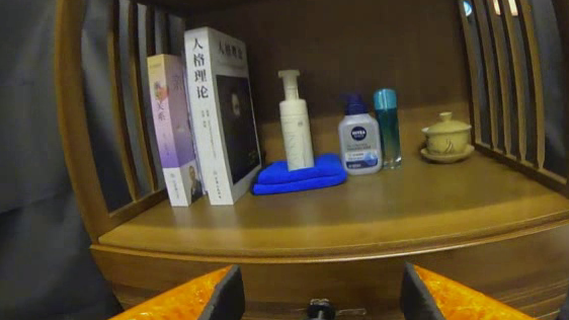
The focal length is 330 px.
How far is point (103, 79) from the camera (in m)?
0.760
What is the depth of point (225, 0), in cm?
53.4
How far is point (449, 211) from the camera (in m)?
0.321
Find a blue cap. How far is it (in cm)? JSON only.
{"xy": [384, 97], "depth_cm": 50.1}
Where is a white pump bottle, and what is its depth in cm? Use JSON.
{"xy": [294, 114], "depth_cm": 50.5}
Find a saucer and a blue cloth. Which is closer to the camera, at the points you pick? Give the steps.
Saucer: at (437, 158), depth ≈ 50.2 cm
Blue cloth: at (279, 180), depth ≈ 45.4 cm
Compare the depths: 45.4 < 50.2
Closer to the camera: blue cloth
